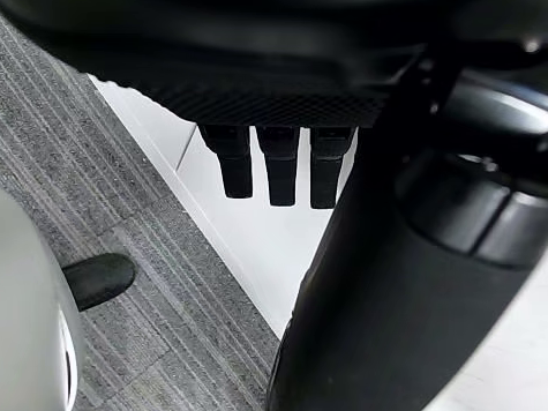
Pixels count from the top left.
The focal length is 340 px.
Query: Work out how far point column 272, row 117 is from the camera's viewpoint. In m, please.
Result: Estimated at 0.079 meters.
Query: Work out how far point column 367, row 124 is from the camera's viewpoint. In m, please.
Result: Estimated at 0.080 meters.
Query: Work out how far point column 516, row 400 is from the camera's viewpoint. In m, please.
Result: Estimated at 0.176 meters.
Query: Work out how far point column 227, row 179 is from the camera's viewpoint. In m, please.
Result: Estimated at 0.153 meters.
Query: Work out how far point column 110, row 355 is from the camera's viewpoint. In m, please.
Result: Estimated at 0.530 meters.
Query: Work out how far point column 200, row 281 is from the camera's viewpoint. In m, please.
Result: Estimated at 0.591 meters.
